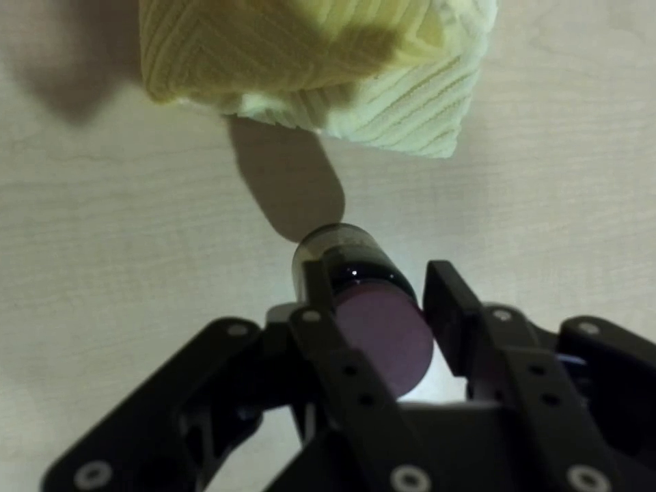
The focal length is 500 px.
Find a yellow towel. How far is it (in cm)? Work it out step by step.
Position in the image: (351, 69)
Edge pixels: (143, 78), (475, 78)
Size in pixels = 475 - 143 = 332 px
True size ≈ 17.2 cm
Distance = focal length * true size / size in pixels = 500 * 17.2 / 332 = 25.9 cm
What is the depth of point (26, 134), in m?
0.286
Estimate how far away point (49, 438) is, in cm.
32.6
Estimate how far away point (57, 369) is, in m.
0.317
